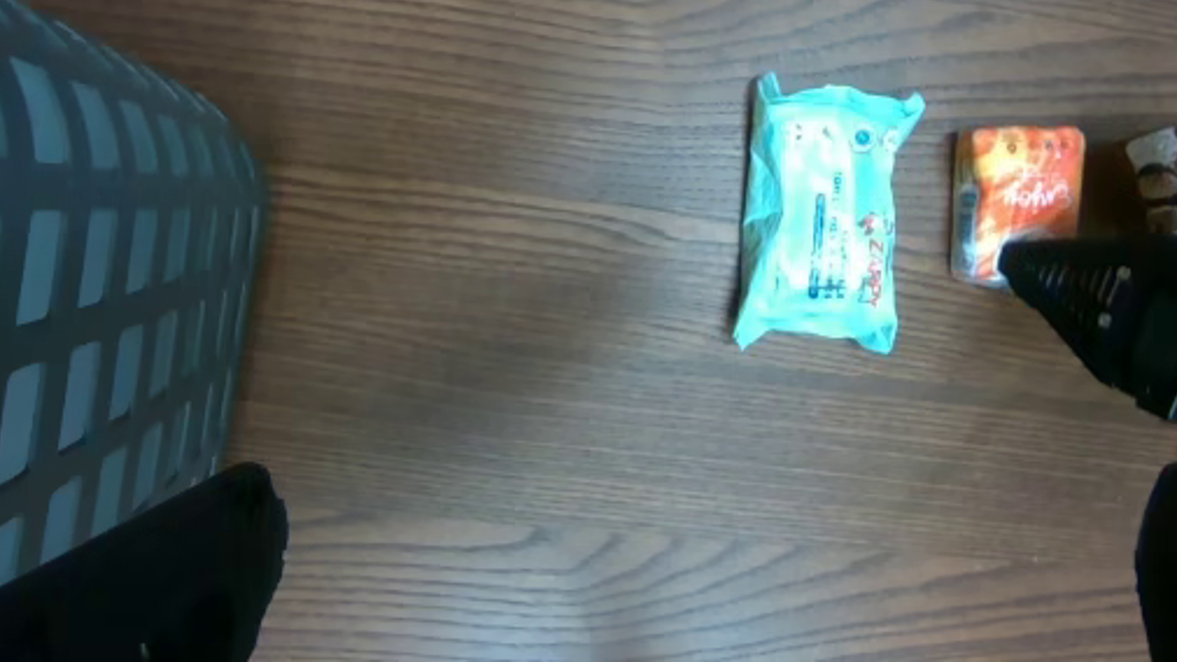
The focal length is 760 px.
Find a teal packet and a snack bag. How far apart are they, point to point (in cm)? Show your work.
Teal packet: at (833, 129), depth ≈ 35.3 cm
Snack bag: at (1019, 162), depth ≈ 35.7 cm
Offset across the image ≈ 9.1 cm
Depth offset = 35.7 - 35.3 = 0.4 cm
Distance = √(offset across the image² + depth offset²) = √(9.1² + 0.4²) = 9.1 cm
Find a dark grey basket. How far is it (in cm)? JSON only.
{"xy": [92, 182], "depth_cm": 17.8}
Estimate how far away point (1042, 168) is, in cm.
35.8
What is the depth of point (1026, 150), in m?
0.359
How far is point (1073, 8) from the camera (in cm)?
38.6
